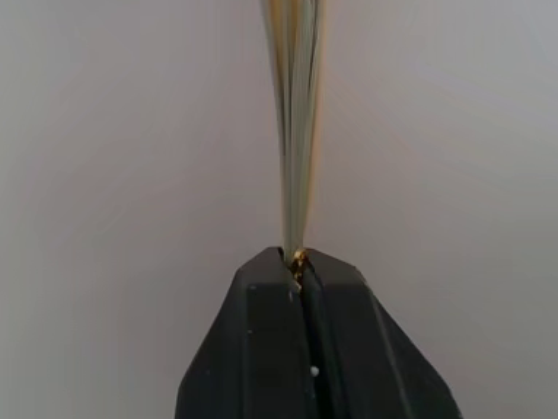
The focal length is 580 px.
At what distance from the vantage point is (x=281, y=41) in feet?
0.31

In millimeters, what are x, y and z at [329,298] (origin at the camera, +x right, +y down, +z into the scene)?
(7, 12, 76)

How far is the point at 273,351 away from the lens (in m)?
0.07

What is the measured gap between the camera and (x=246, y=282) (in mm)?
82

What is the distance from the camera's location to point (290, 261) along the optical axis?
8.8 cm

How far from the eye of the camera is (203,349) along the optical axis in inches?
2.76

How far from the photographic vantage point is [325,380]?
0.219 feet

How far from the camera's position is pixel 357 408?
62 millimetres

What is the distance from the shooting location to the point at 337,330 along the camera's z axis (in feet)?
0.23

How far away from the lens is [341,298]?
3.00 inches

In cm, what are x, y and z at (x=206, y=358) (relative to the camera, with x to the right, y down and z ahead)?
(-0.9, 1.8, 6.9)
